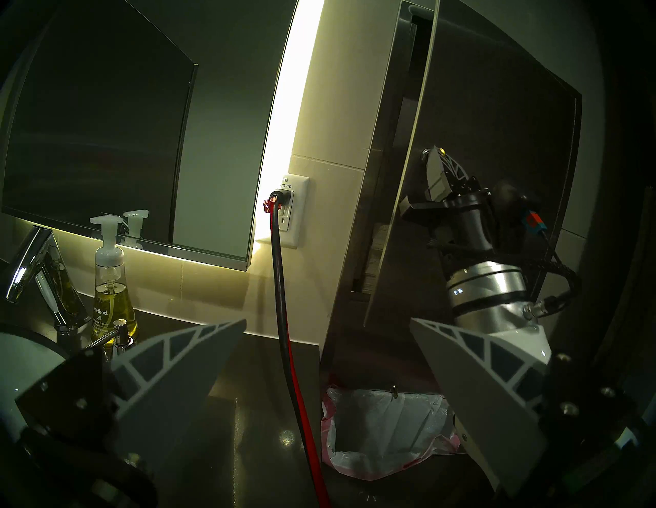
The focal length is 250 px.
pixel [503, 260] depth from viewpoint (mm): 207
pixel [363, 451] depth from viewpoint (mm): 634
the towel dispenser near [497, 116] depth from viewpoint (mm): 386
pixel [436, 433] depth from viewpoint (mm): 606
pixel [277, 146] depth from viewpoint (mm): 390
pixel [148, 83] depth from viewpoint (mm): 304
line length the towel dispenser near [497, 116] to pixel [503, 260] (mm): 339
pixel [489, 144] depth (from camera) (mm): 398
